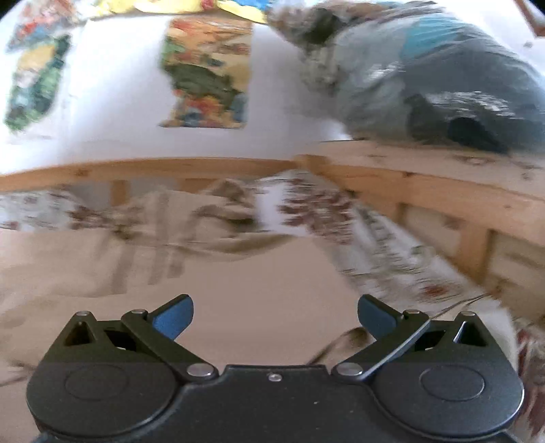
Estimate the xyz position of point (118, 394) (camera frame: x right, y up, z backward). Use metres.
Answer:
(-0.035, -0.035, -0.040)

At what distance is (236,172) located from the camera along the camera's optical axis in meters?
0.645

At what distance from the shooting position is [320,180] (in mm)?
572

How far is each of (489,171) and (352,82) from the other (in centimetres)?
29.1

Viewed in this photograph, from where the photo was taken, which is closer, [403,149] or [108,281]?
[108,281]

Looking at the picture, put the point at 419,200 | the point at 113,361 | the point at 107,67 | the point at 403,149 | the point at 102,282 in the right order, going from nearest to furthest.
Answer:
the point at 113,361 < the point at 102,282 < the point at 419,200 < the point at 403,149 < the point at 107,67

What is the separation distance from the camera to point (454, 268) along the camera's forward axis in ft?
0.941

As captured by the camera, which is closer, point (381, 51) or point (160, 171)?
point (381, 51)

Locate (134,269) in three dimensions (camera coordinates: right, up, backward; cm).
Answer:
(-22.7, -5.5, -36.1)

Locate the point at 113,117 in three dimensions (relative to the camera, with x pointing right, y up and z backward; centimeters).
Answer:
(-45.2, 32.7, -55.0)

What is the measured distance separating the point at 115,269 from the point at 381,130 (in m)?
0.518

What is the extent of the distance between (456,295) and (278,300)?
212 millimetres

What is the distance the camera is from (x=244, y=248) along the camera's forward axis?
0.400m

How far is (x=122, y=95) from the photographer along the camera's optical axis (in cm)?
53.9

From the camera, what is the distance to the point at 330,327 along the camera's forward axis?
0.720 ft

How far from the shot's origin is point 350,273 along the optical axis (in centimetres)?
37.3

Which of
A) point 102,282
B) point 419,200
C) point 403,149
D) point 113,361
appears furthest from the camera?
point 403,149

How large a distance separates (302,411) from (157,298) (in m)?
0.335

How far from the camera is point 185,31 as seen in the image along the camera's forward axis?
1.758ft

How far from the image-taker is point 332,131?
2.517 ft

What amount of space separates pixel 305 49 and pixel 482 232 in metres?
0.579

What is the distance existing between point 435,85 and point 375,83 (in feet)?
0.397
